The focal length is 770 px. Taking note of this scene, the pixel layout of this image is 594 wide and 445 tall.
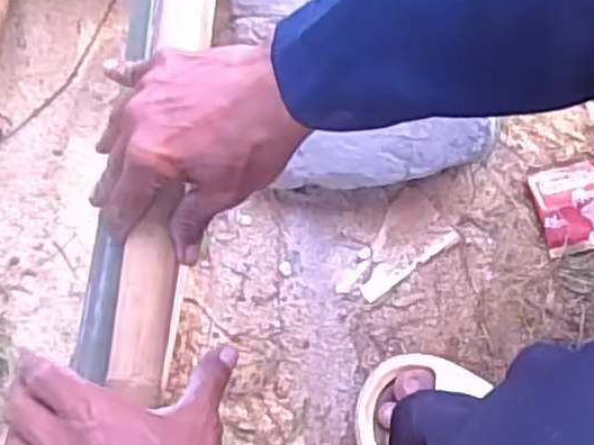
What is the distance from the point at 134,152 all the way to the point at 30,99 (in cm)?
35.9

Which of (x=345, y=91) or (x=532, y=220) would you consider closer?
(x=345, y=91)

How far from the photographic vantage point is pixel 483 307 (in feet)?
2.06

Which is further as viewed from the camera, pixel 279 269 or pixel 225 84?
pixel 279 269

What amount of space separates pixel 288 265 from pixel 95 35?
0.29 m

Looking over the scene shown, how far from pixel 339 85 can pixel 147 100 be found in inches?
4.36

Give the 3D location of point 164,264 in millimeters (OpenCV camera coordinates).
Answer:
(-76, 24, 454)

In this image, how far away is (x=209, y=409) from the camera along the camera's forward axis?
42.0 centimetres

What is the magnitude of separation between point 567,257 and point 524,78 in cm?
34.4

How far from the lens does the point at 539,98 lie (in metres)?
0.34

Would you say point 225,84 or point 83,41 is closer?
point 225,84

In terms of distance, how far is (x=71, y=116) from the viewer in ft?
2.33

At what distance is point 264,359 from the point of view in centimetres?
62.7

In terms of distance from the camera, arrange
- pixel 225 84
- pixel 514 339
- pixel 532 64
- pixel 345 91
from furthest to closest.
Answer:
pixel 514 339 → pixel 225 84 → pixel 345 91 → pixel 532 64

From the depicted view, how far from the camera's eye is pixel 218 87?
0.40 meters

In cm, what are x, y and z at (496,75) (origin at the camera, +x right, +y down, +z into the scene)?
(8.8, -6.5, 33.3)

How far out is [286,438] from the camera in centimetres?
61.1

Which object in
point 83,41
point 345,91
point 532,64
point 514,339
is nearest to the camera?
point 532,64

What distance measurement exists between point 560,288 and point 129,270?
1.201 ft

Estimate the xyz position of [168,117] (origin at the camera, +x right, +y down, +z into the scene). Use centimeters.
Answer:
(-6.6, -5.4, 40.4)

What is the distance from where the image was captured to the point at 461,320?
62.6cm

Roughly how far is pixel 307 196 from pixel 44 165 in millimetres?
233

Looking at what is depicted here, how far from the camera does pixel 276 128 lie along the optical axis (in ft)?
1.30
